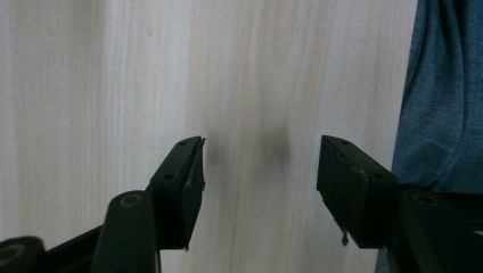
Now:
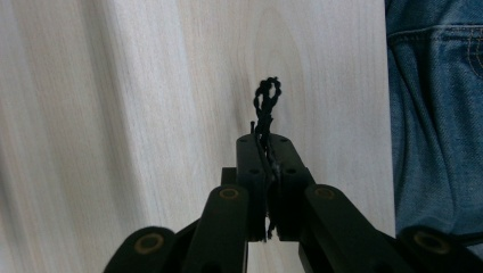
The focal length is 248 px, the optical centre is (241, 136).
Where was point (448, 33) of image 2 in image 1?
out of view
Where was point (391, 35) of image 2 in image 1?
out of view
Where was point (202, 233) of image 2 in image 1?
on the gripper
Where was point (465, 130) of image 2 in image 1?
out of view
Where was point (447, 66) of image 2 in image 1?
out of view
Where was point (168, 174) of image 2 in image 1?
out of view
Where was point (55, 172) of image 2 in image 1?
out of view
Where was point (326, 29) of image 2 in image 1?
out of view
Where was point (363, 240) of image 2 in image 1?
on the gripper
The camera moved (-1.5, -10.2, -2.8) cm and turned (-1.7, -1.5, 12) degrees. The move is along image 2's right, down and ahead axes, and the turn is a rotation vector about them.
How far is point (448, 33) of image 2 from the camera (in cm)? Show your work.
Match in image 1: out of view, so can't triangulate
Depth by eye ≈ 17.3 cm
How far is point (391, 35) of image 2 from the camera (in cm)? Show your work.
Match in image 1: out of view, so can't triangulate
Depth by eye ≈ 21.6 cm
